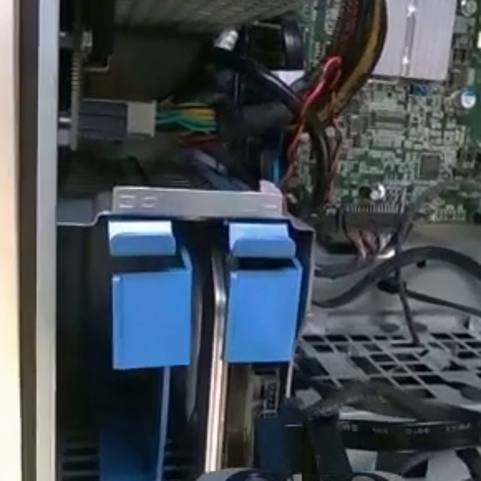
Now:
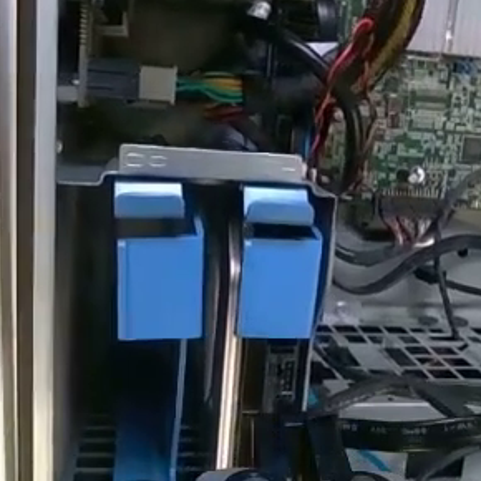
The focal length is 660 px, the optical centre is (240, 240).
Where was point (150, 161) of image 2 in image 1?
[141, 202]
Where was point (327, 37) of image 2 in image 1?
[294, 65]
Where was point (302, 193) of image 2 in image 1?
[283, 227]
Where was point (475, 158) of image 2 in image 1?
[431, 174]
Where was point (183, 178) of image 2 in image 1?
[171, 216]
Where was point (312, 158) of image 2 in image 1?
[283, 182]
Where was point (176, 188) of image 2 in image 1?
[166, 226]
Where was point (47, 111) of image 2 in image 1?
[48, 159]
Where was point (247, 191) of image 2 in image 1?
[233, 227]
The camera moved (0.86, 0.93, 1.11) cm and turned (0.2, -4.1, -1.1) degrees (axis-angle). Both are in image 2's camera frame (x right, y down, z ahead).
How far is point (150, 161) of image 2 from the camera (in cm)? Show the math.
In image 1: (141, 202)
Lens distortion: small
With the camera's turn undone = (141, 202) rotated by (-0.2, 4.1, 1.1) degrees = (190, 203)
Disparity in y = 203 - 161 = 42 px
Pixels from centre = 203 - 240 = -37 px
Depth = (focal length · move down - pixels from centre · move ahead) / disparity = (660 · 0.93 - (-37) · 1.11) / 42 = (613.8 - (-41.07)) / 42 = 654.87 / 42 = 15.6 cm
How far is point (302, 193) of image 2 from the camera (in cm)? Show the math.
In image 1: (283, 227)
Lens distortion: small
With the camera's turn undone = (283, 227) rotated by (-0.2, 4.1, 1.1) degrees = (331, 231)
Disparity in y = 231 - 193 = 38 px
Pixels from centre = 231 - 240 = -9 px
Depth = (focal length · move down - pixels from centre · move ahead) / disparity = (660 · 0.93 - (-9) · 1.11) / 38 = (613.8 - (-9.99)) / 38 = 623.79 / 38 = 16.4 cm
